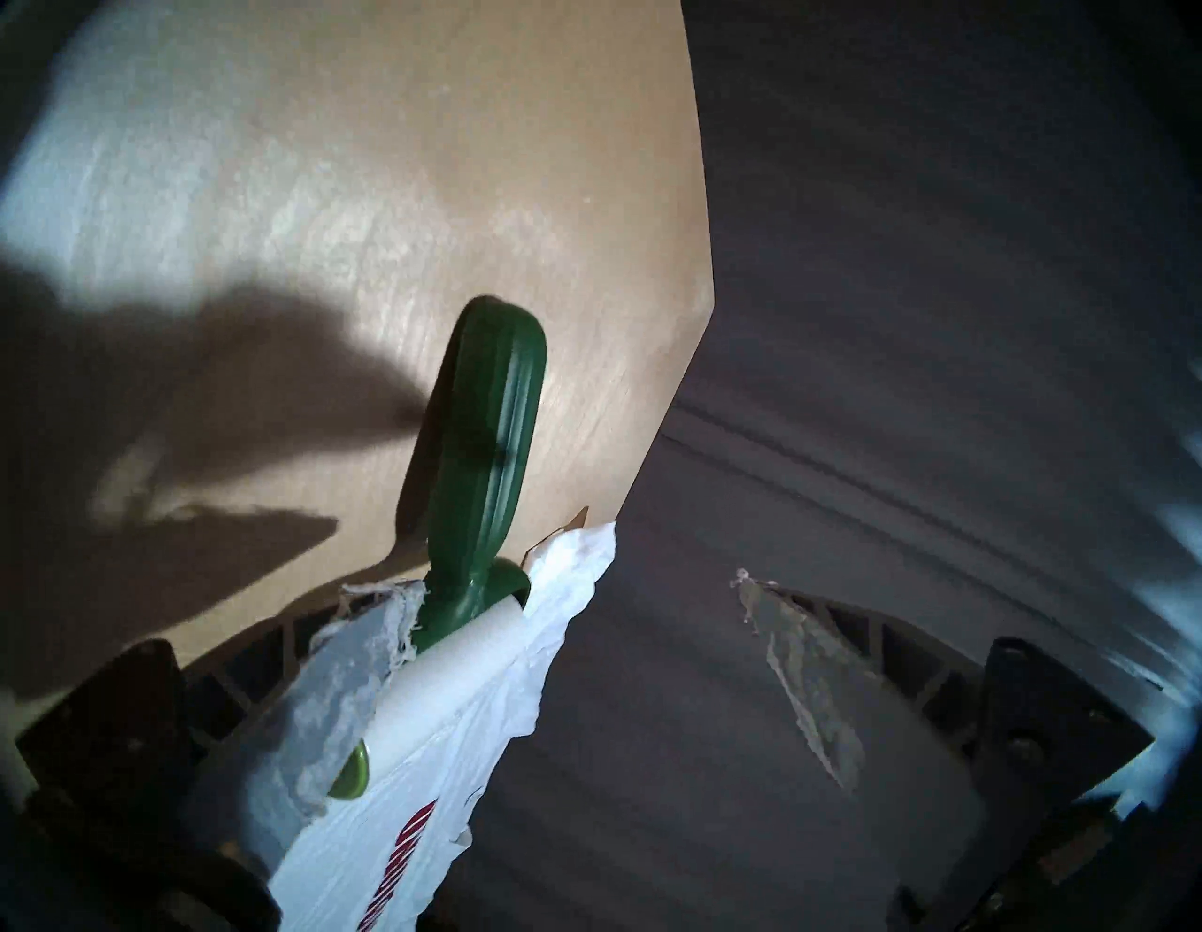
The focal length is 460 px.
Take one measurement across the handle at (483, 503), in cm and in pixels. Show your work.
Real span ≈ 10.9 cm
Edge pixels: (470, 620), (508, 304)
Span in pixels = √((508 - 470)² + (620 - 304)²) = 318 px
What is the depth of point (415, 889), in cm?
44.2
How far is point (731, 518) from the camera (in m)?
1.036
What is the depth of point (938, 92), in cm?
89.8
